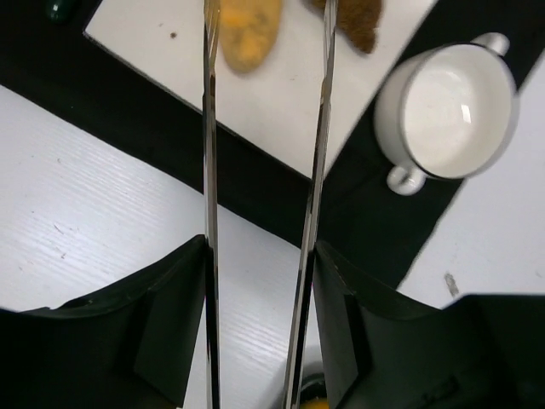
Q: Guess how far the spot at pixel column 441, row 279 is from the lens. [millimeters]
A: 359
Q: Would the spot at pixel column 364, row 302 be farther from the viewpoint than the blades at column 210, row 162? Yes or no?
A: No
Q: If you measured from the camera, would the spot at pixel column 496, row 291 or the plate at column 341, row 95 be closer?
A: plate at column 341, row 95
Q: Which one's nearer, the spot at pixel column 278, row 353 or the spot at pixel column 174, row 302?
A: spot at pixel column 174, row 302
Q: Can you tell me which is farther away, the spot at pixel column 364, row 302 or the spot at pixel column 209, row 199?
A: spot at pixel column 209, row 199
